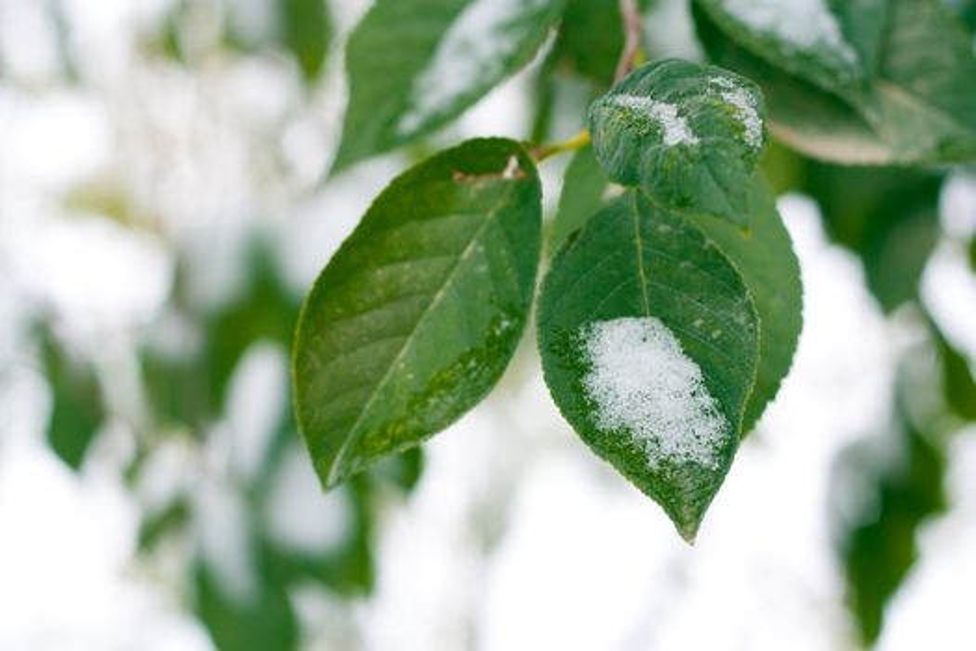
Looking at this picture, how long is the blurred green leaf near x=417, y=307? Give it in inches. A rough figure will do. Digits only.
3
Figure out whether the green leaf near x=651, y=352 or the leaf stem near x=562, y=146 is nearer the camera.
green leaf
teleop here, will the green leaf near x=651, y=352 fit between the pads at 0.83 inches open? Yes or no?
no
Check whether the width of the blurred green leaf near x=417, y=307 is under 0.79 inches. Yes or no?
no
